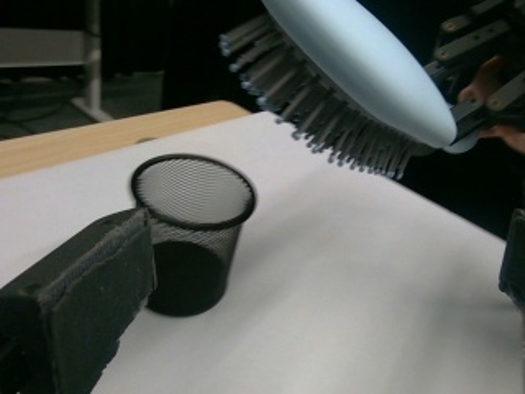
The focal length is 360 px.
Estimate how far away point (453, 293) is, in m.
0.412
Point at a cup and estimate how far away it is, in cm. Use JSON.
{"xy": [197, 196], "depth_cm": 30.2}
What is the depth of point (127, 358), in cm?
24.3
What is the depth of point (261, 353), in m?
0.278
